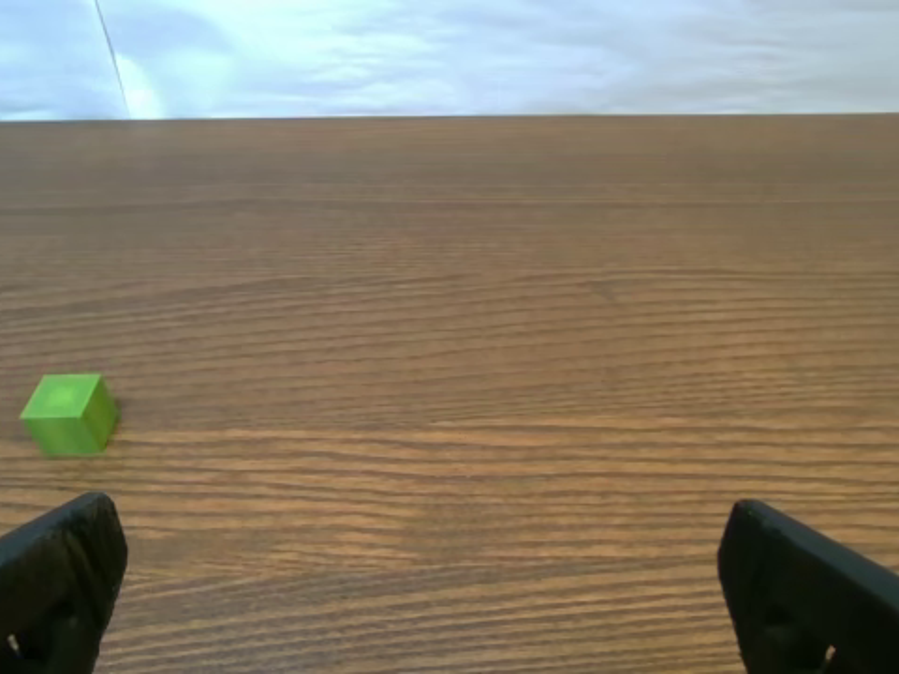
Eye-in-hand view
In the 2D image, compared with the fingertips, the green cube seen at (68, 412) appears higher.
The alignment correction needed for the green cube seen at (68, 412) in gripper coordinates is 16 centimetres left and 8 centimetres down.
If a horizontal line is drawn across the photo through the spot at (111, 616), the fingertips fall above it.
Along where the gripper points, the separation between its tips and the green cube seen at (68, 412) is 14 centimetres.
